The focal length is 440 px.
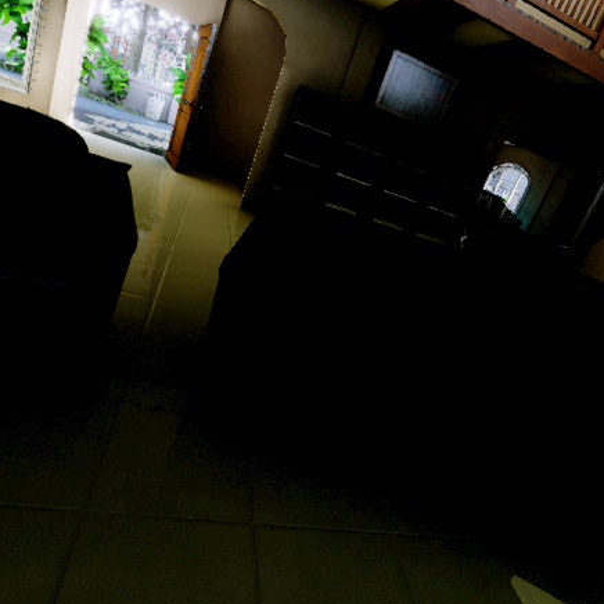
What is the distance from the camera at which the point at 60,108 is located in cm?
692

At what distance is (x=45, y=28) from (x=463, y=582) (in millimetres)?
8206

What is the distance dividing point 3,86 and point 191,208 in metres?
4.20

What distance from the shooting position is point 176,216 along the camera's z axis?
14.7 ft

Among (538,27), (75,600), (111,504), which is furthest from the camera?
(538,27)

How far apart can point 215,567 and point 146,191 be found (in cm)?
441

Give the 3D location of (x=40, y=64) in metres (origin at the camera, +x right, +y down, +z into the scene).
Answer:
(-3.85, -3.55, 6.67)

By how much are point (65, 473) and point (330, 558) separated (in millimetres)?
870

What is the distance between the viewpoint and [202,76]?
6.21 metres

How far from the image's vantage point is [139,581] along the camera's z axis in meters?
1.23

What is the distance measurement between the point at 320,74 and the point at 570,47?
2.78 meters

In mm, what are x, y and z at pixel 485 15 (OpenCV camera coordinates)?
(1786, -2782, 4037)

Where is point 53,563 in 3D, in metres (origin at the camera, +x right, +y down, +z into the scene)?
(-0.62, 0.65, 1.21)

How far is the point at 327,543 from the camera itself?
1514 mm

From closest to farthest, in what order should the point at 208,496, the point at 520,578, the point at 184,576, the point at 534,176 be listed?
the point at 184,576 < the point at 208,496 < the point at 520,578 < the point at 534,176

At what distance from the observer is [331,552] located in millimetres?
1490

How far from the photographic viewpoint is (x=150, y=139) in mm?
11621

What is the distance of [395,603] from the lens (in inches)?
54.9

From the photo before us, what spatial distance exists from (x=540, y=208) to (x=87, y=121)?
1093cm

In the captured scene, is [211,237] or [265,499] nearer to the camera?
[265,499]

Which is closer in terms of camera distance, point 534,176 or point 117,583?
point 117,583

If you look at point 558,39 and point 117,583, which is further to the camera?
point 558,39

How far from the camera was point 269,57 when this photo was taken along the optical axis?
7.06 metres
